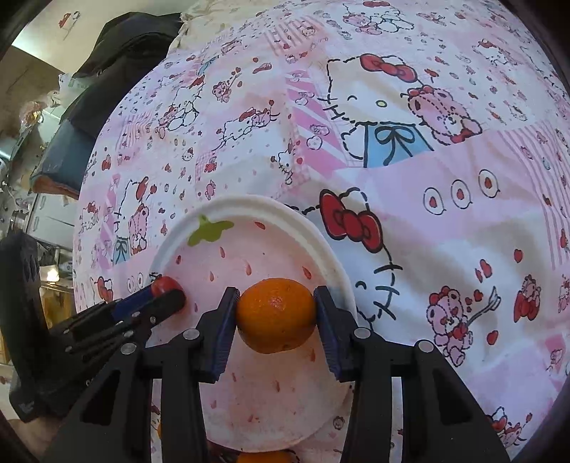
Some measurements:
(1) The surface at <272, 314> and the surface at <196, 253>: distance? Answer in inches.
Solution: 4.8 inches
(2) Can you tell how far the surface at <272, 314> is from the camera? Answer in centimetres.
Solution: 9.2 centimetres
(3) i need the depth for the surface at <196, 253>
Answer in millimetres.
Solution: 190 millimetres
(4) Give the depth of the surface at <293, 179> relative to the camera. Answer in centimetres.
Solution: 14.7 centimetres
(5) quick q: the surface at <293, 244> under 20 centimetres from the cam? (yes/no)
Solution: Yes
